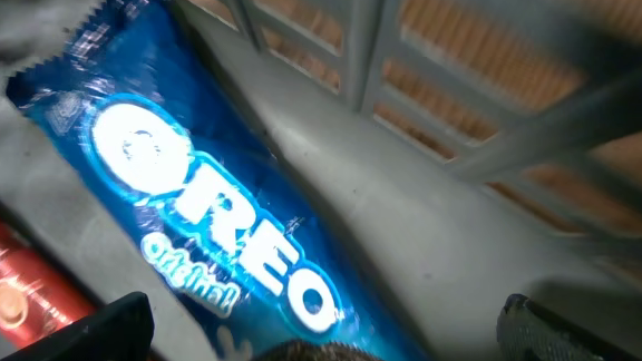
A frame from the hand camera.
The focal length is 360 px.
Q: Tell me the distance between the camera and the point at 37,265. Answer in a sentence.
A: I'd say 5.0 inches.
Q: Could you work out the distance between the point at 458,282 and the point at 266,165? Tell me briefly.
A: Around 2.8 inches, point to point.
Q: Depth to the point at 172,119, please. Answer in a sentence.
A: The camera is 4.0 inches from the point at 172,119.
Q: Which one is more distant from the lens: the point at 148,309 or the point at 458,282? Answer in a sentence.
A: The point at 458,282 is deeper.
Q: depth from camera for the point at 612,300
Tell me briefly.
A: Around 4.3 inches.
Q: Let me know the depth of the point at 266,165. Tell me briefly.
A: Roughly 4.3 inches from the viewpoint.
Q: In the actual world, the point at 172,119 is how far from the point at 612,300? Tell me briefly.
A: 5.6 inches
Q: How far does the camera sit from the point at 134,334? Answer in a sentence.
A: It's about 3.5 inches away.
